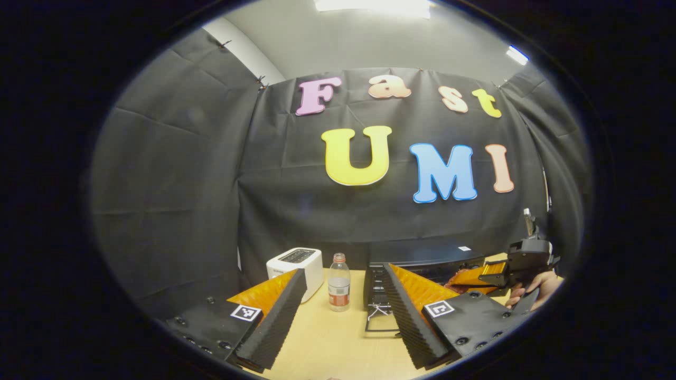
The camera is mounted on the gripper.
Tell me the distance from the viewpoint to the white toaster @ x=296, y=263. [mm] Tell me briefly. About 458 millimeters.
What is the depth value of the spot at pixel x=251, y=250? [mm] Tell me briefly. About 812 millimeters.
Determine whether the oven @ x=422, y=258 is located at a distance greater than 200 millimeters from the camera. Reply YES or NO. YES.
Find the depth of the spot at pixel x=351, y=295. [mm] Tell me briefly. Roughly 498 millimeters.
